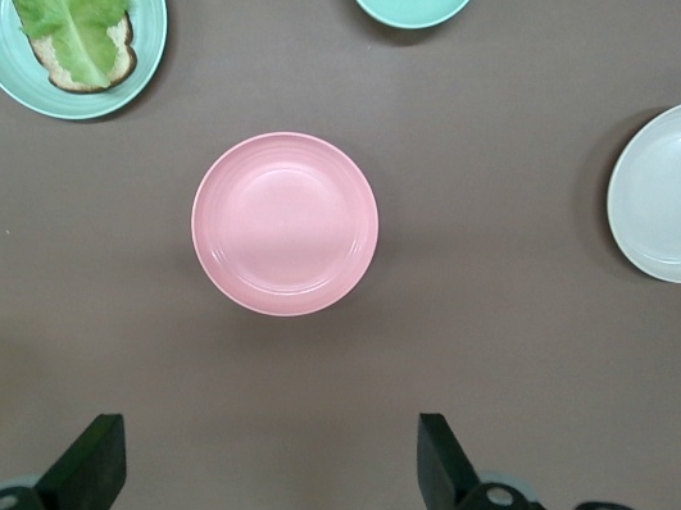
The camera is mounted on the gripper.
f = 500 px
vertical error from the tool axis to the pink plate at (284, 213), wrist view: 0.055 meters up
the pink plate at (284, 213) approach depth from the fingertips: 0.388 meters
